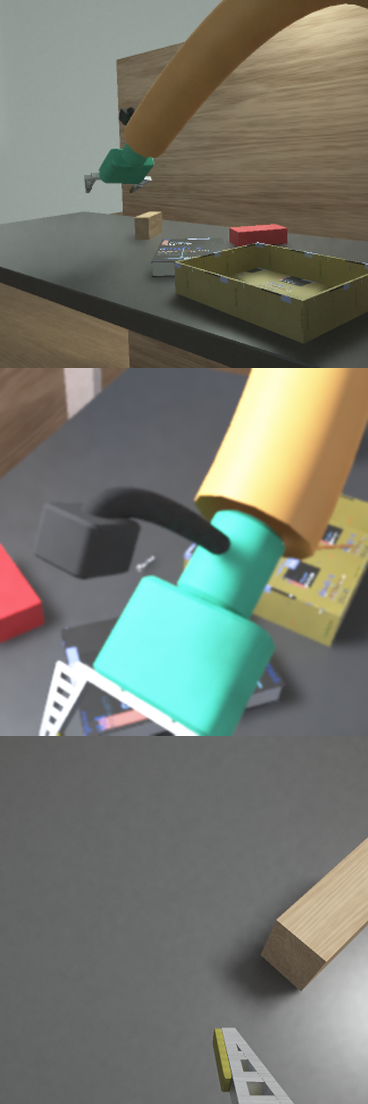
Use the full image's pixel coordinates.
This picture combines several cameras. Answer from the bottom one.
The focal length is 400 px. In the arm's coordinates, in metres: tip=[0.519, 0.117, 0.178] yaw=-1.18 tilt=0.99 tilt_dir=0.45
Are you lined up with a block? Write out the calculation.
Block: pixel (337, 909)
Going straight down, the gripper lands at: (126, 1078)
Offset right in the image ≈ 0.122 m
Offset up in the image ≈ 0.083 m
Image right, in the arm's axes = (cos(yaw), sin(yaw)) = (cos(-1.18), sin(-1.18)) = (0.381, -0.925)
Image up, in the arm's axes = (-sin(yaw), cos(yaw)) = (0.925, 0.381)
Move = offset right · image right + offset up · image up = 0.122 · (0.381, -0.925) + 0.083 · (0.925, 0.381) = (0.123, -0.081) m
Goal = tip + move = (0.519, 0.117) + (0.123, -0.081) = (0.642, 0.036) m
Length of the move = √(0.123² + (-0.081)²) = 0.147 m
Lined up (within 0.02 m)? 0.147 ≥ 0.02, so no
